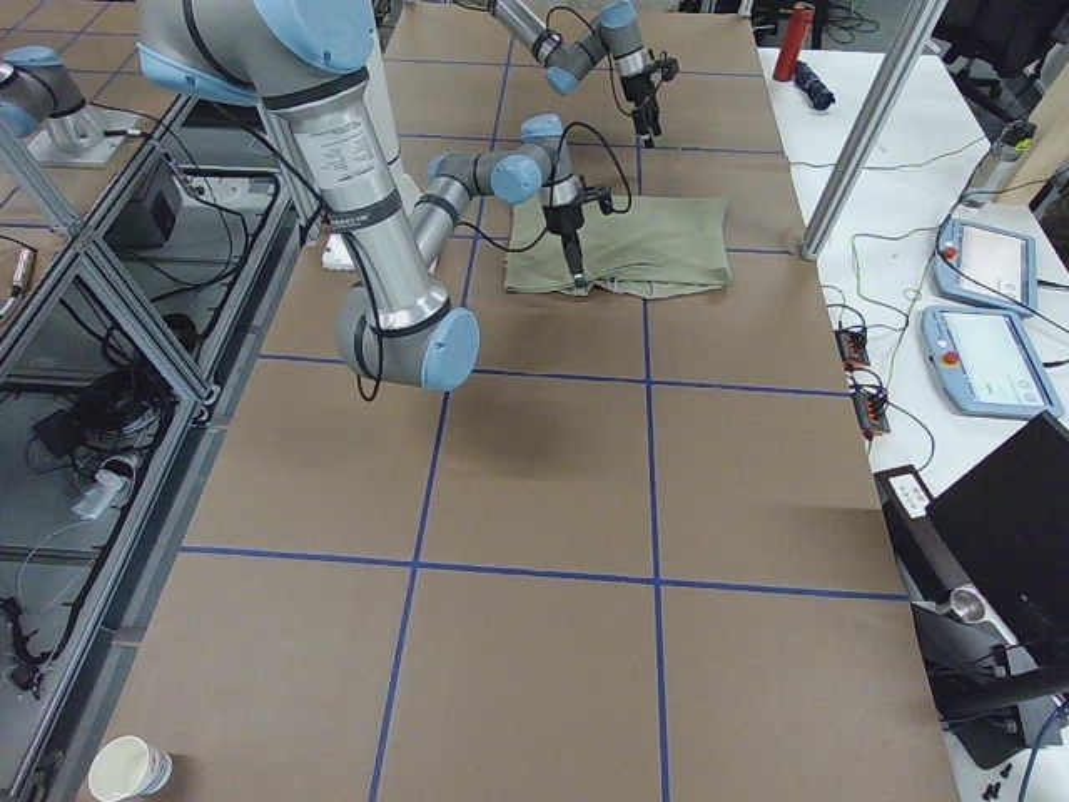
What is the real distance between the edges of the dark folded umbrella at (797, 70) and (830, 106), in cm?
20.0
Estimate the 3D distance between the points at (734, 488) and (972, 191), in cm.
123.7
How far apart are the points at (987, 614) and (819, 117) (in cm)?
154.7
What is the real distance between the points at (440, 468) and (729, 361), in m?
0.623
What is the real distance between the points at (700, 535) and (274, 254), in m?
2.203
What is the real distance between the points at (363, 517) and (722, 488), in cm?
63.4
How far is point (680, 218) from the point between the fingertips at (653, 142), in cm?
21.4
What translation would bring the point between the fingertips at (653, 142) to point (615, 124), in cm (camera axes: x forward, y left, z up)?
20.9, 6.9, 13.7
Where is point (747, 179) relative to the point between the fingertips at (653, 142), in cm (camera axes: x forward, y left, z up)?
6.6, -25.9, -7.0
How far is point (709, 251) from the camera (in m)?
1.445
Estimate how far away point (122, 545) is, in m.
1.781
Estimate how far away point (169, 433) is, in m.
2.001
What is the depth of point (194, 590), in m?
0.996
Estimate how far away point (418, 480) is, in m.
1.115
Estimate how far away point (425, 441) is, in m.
1.155
